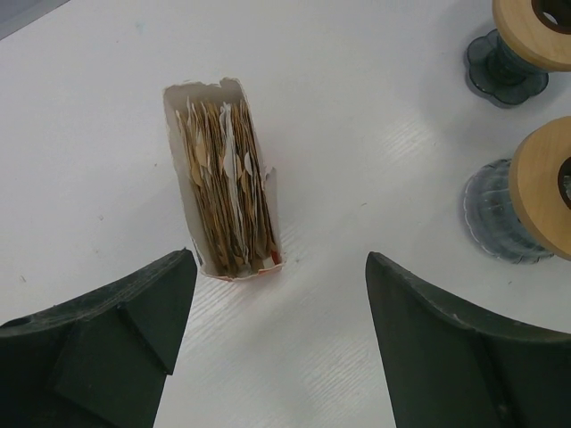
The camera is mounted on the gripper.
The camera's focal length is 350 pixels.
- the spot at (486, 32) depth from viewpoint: 16.3 inches.
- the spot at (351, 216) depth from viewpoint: 14.3 inches.
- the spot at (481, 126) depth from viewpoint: 15.3 inches.
